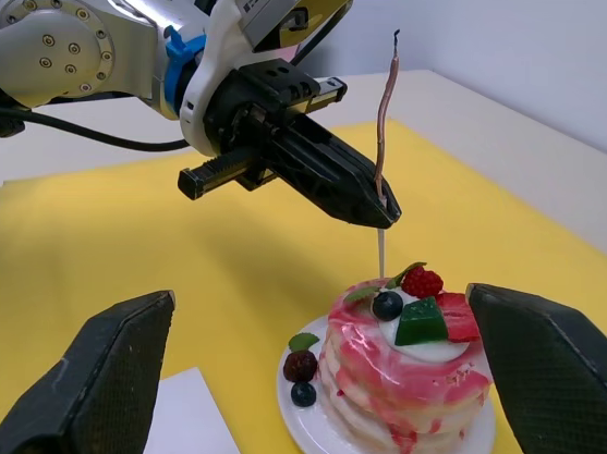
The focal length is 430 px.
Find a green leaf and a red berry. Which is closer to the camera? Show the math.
Green leaf: at (302, 342), depth ≈ 26.5 cm
Red berry: at (421, 284), depth ≈ 20.9 cm
Compare the depths: 20.9 < 26.5
Answer: red berry
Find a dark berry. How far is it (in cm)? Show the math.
Pixel: (387, 307)
Endpoints: (372, 305), (402, 305)
Apparent size = 402 - 372 = 30 px
Physical size ≈ 1.4 cm
Distance = focal length · physical size / apparent size = 430 · 1.4 / 30 = 20.1 cm
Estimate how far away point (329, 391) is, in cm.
22.7
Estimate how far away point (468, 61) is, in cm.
79.5
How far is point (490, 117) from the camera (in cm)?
68.7
